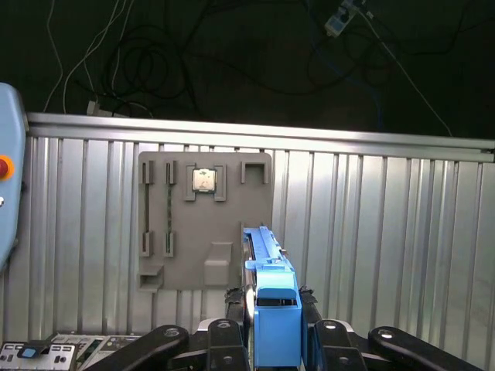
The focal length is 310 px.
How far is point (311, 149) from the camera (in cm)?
48.6
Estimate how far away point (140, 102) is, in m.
1.281
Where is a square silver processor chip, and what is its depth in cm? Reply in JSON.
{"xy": [203, 177], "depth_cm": 46.3}
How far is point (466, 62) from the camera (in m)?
1.311
